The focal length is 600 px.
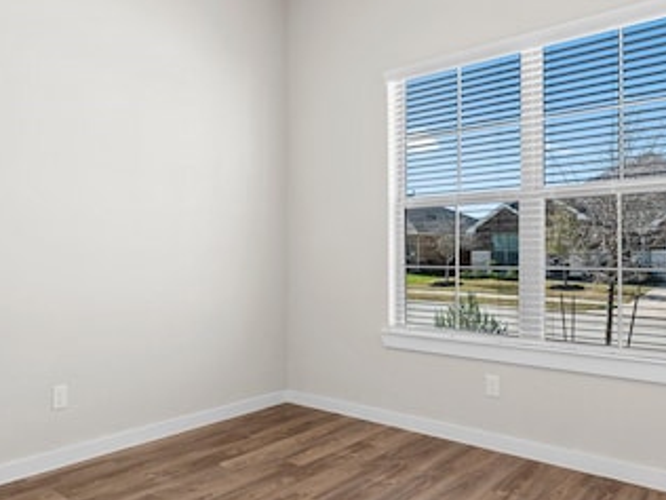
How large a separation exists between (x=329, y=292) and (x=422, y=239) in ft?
2.51

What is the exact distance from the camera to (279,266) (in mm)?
4403

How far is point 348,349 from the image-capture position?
4.13m

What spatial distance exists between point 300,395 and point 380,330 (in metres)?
0.86

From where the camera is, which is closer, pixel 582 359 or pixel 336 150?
pixel 582 359

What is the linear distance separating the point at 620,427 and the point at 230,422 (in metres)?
2.22

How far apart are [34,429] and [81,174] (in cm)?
133

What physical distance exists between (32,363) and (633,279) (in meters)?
3.01

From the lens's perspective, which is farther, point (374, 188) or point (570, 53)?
point (374, 188)

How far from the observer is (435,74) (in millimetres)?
3809

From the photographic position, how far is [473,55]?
3.57m

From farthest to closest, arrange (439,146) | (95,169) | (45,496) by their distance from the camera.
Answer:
(439,146), (95,169), (45,496)

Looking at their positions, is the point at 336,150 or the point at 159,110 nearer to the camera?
the point at 159,110

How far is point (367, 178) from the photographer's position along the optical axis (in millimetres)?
4058

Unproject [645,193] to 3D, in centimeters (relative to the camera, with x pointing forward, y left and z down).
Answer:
(308, -151, -28)

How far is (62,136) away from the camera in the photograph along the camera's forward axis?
3012 millimetres

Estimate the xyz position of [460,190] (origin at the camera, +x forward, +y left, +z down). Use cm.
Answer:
(374, -76, -36)

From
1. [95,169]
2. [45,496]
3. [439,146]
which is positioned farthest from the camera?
[439,146]

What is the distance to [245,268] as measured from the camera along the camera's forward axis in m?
4.12

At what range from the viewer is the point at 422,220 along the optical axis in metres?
3.93

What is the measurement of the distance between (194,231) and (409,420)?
70.6 inches

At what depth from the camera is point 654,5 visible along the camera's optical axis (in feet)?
9.75

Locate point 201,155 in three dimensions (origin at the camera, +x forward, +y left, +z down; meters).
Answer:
(3.79, 0.86, -0.61)
